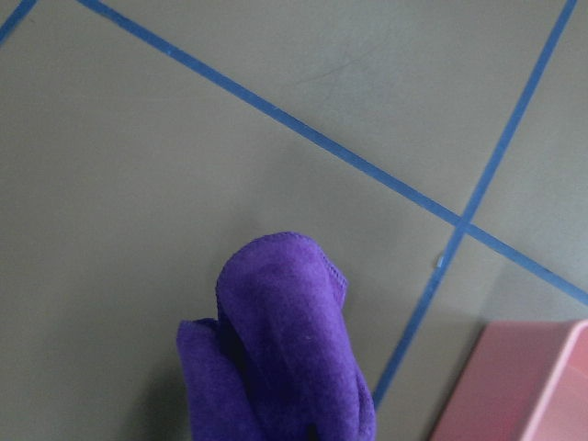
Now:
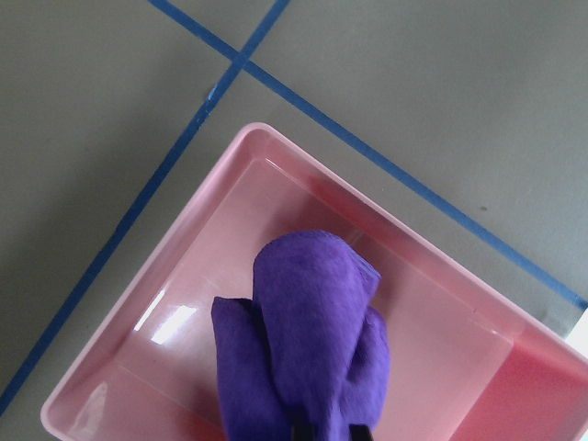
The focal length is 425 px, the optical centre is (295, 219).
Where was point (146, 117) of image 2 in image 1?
[380, 292]
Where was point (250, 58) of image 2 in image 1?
[471, 221]
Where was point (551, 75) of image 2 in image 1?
out of view
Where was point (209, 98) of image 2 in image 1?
[438, 266]
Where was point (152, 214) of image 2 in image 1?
[396, 396]
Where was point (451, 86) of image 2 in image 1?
out of view
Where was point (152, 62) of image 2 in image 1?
[381, 235]
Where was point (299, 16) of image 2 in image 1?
[509, 177]
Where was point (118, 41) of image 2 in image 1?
[345, 218]
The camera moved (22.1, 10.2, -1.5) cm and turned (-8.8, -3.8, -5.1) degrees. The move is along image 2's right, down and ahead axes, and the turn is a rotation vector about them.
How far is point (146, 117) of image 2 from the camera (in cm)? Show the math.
Same point in image 1: (380, 292)
Lens distortion: small
With the camera's turn undone = (380, 292) rotated by (8.8, 3.8, 5.1) degrees = (404, 235)
Disparity in x = 404 - 146 = 258 px
Pixels from centre = 404 - 295 = 109 px
Depth = (focal length · move right - pixels from centre · move ahead) / disparity = (425 · 22.1 - 109 · (-1.5)) / 258 = (9392.5 - (-163.5)) / 258 = 9556 / 258 = 37.0 cm
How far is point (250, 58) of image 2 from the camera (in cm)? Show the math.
Same point in image 1: (471, 221)
Lens distortion: small
With the camera's turn undone = (471, 221) rotated by (8.8, 3.8, 5.1) degrees = (509, 172)
Disparity in x = 509 - 250 = 259 px
Pixels from centre = 509 - 295 = 214 px
Depth = (focal length · move right - pixels from centre · move ahead) / disparity = (425 · 22.1 - 214 · (-1.5)) / 259 = (9392.5 - (-321)) / 259 = 9713.5 / 259 = 37.5 cm
